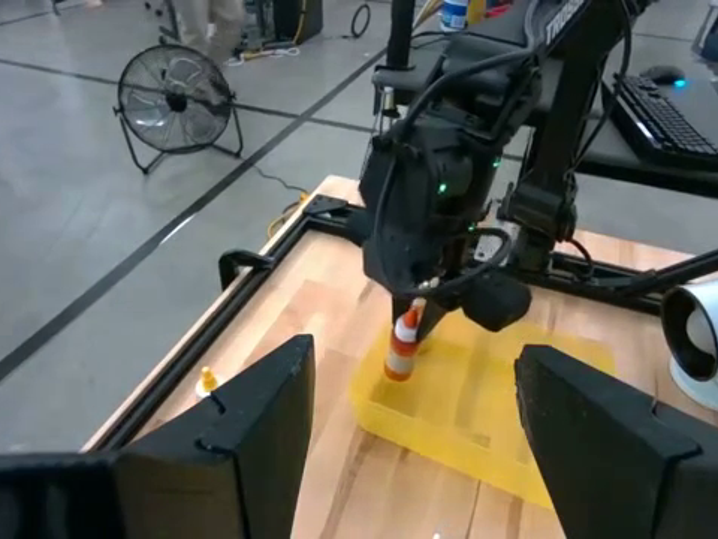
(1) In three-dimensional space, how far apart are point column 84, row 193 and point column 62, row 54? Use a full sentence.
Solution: Going straight from point column 84, row 193 to point column 62, row 54 covers 7.7 feet.
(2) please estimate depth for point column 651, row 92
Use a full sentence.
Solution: The distance between the lens and point column 651, row 92 is 3.6 feet.
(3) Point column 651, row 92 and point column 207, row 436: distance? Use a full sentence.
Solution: In the real scene, point column 651, row 92 and point column 207, row 436 are separated by 4.3 feet, point to point.
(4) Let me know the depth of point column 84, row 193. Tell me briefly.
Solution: The depth of point column 84, row 193 is 8.2 feet.
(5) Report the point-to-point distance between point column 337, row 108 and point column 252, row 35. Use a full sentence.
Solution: Point column 337, row 108 and point column 252, row 35 sit about 5.2 feet from each other.
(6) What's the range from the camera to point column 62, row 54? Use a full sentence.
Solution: In camera coordinates, point column 62, row 54 has a depth of 13.4 feet.
